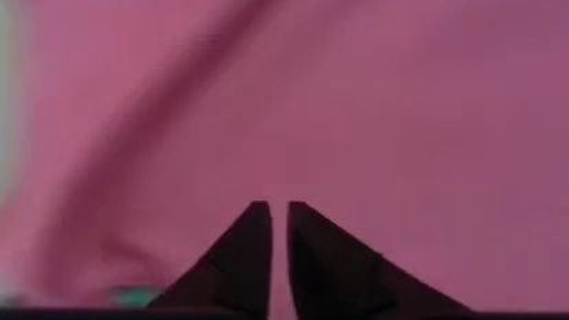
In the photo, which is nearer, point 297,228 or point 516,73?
point 297,228

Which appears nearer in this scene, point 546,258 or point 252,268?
point 252,268

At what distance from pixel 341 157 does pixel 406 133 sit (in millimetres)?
25

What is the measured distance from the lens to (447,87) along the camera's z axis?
167 millimetres

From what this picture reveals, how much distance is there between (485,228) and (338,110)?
6.6 cm

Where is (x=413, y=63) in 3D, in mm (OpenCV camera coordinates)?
(47, -36, 170)

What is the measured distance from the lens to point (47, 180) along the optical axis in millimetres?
185

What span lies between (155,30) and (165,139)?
4.7cm

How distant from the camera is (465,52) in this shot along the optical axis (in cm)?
16.8

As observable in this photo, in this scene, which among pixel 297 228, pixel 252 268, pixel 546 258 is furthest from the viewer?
pixel 546 258

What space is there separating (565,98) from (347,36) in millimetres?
79

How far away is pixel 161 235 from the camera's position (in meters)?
0.177

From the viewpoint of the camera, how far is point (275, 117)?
0.175 m

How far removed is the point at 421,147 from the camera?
167 mm

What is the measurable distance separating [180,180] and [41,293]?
7.8 cm

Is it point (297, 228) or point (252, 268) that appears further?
point (297, 228)

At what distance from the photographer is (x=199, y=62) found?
0.592ft

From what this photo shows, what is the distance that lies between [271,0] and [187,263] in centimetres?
11.0

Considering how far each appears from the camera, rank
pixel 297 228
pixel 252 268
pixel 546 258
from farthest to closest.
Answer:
pixel 546 258 → pixel 297 228 → pixel 252 268

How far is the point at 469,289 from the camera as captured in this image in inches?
6.33

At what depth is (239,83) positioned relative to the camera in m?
0.178

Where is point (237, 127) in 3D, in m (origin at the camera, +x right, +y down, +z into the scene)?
(-0.019, -0.013, 0.176)

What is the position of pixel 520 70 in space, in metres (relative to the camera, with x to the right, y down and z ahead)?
(0.083, -0.032, 0.165)
